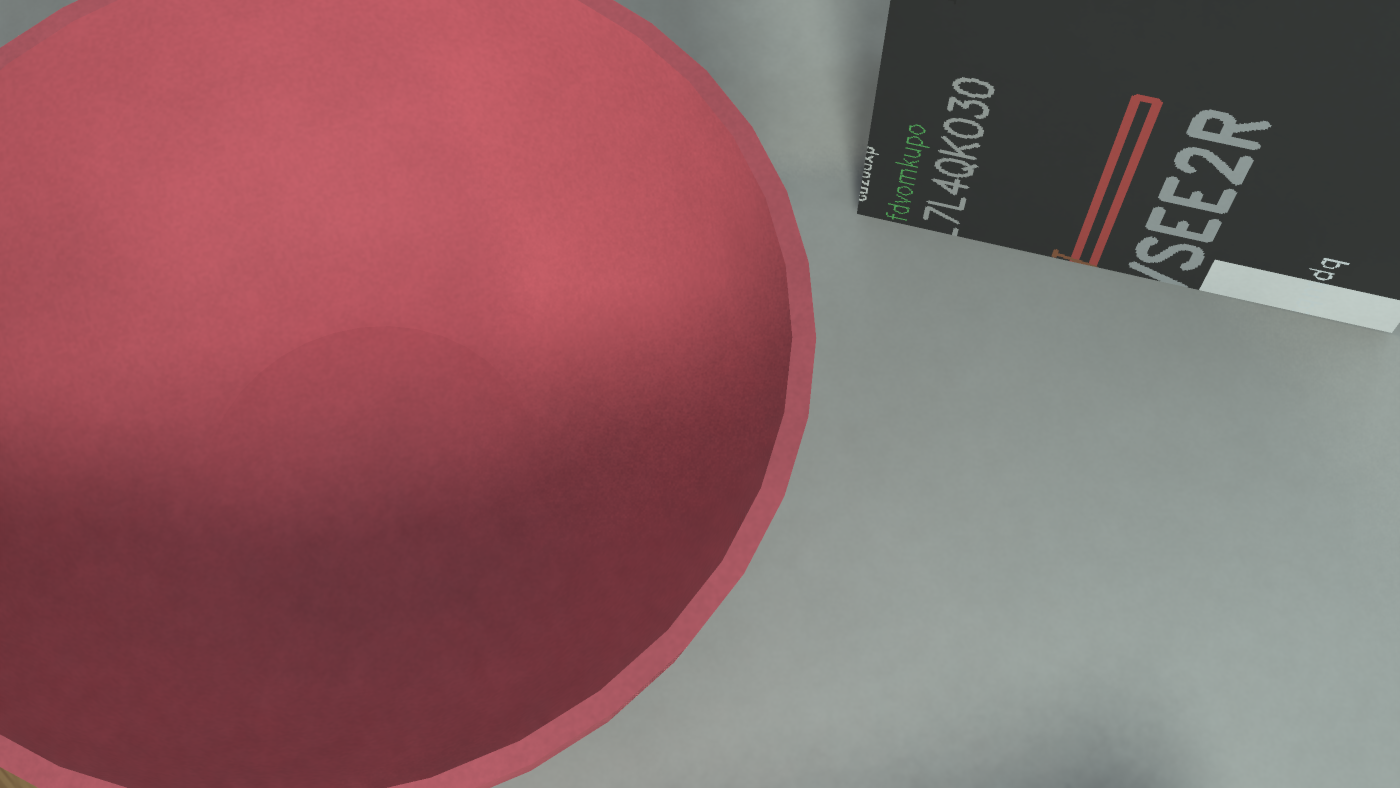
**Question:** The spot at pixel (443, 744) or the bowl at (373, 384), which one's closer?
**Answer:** spot at pixel (443, 744)

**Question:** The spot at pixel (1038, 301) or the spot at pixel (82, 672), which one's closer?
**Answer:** spot at pixel (82, 672)

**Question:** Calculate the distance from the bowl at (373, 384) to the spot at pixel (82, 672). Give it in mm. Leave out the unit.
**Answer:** 61

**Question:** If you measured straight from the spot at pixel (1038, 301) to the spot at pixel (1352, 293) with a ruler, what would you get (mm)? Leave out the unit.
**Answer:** 47

